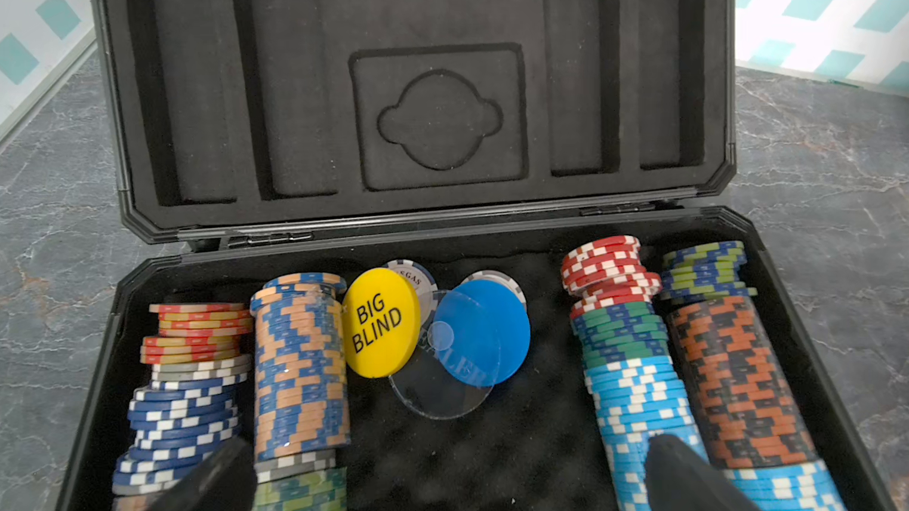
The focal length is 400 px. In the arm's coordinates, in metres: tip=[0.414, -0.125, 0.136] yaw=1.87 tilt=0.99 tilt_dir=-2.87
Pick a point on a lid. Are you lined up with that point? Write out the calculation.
Lid: at (372, 55)
Going straight down, the gripper lands at: (439, 471)
Gap right in the picture ~ -0.037 m
Gap up in the picture ~ 0.177 m
Picture right, in the arm's axes = (cos(yaw), sin(yaw)) = (cos(1.87), sin(1.87)) = (-0.295, 0.956)
Picture up, in the arm's axes = (-sin(yaw), cos(yaw)) = (-0.956, -0.295)
Move = gap right * picture right + gap up * picture up = -0.037 * (-0.295, 0.956) + 0.177 * (-0.956, -0.295) = (-0.158, -0.088) m
New position = tip + move = (0.414, -0.125) + (-0.158, -0.088) = (0.256, -0.213) m
Distance to move = sqrt((-0.158)**2 + (-0.088)**2) = 0.181 m
Lined up (within 0.02 m)? 0.181 >= 0.02, so no
